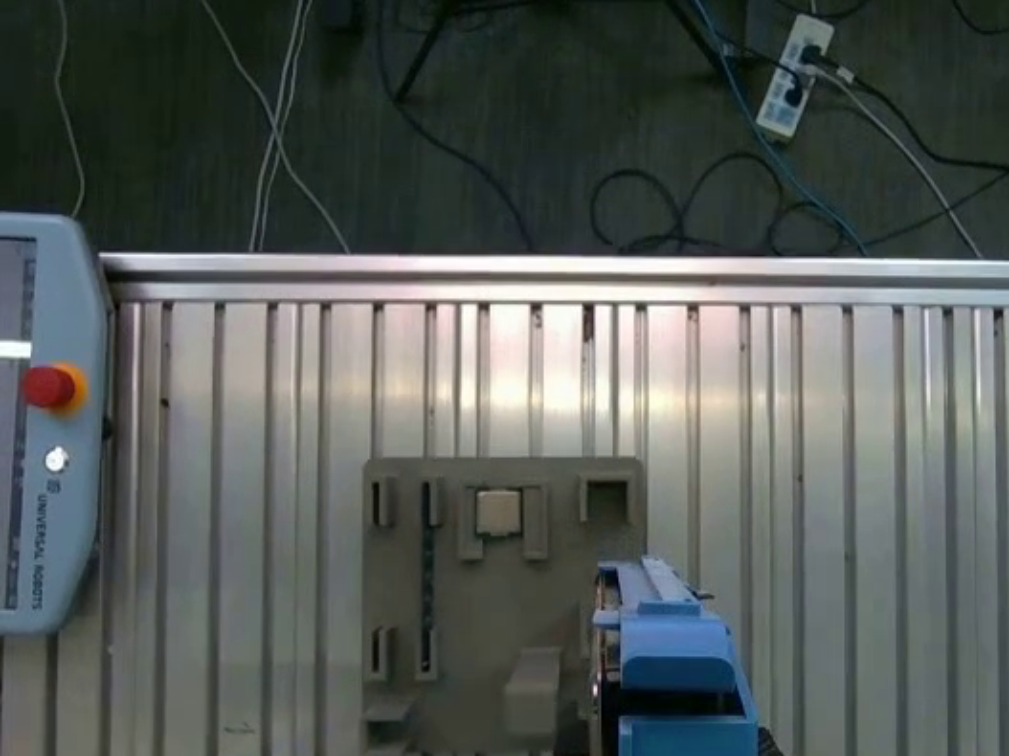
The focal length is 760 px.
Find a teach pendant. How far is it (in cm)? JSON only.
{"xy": [39, 441], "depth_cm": 52.6}
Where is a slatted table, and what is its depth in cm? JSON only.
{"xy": [862, 573], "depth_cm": 57.9}
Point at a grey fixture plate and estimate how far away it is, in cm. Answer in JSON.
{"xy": [500, 596], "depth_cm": 56.2}
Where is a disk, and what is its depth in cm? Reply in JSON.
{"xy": [669, 739], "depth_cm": 11.7}
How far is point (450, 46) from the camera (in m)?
1.432
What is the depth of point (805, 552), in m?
0.579
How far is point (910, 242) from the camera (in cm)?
145.0
